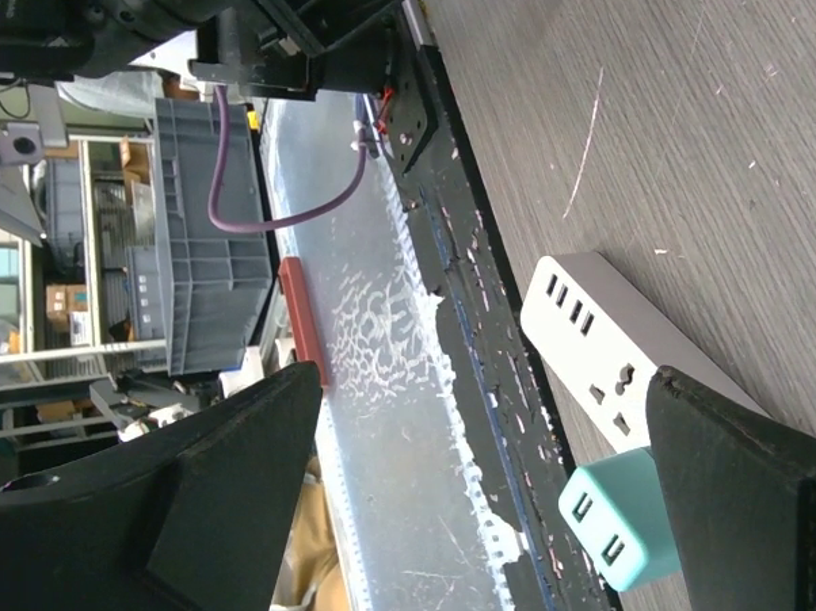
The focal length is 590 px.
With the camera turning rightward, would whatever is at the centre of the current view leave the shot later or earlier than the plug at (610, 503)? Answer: earlier
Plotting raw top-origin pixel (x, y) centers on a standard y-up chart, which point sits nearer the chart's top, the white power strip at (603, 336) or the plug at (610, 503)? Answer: the plug
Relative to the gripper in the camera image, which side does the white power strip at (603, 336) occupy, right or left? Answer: right
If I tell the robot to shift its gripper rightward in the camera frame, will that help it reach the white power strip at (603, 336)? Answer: yes
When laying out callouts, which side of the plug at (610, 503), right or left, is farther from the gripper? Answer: right
